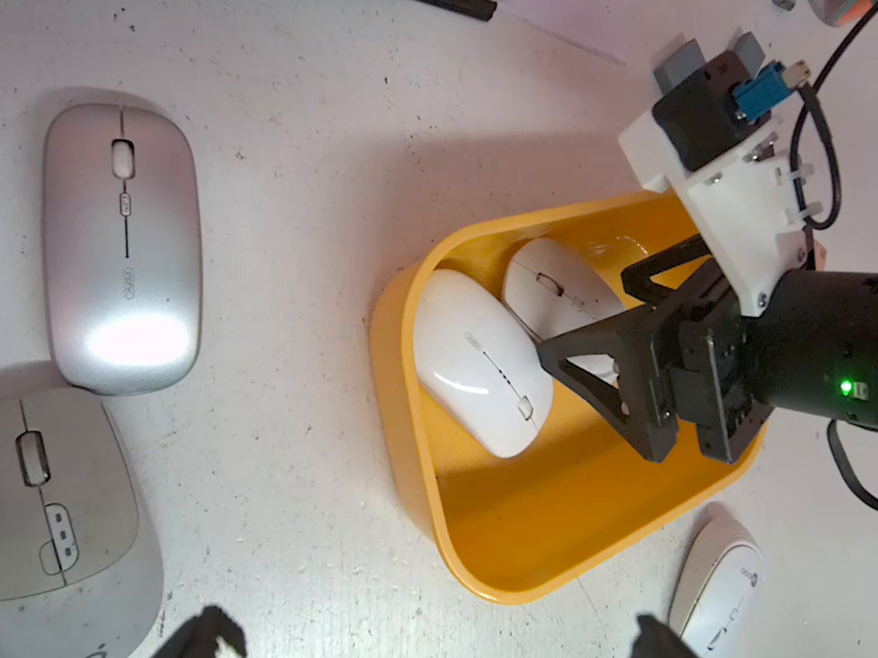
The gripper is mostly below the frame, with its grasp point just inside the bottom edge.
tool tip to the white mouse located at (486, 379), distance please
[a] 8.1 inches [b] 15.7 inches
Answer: a
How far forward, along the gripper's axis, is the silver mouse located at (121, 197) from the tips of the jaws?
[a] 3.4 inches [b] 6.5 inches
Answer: b
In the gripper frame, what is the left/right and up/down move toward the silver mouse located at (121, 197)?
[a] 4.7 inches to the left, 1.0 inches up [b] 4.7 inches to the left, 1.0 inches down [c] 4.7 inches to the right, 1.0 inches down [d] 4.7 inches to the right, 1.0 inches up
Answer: a
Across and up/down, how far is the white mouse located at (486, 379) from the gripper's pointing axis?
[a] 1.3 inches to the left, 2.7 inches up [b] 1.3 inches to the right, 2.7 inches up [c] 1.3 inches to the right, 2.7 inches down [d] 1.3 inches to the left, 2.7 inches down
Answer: c
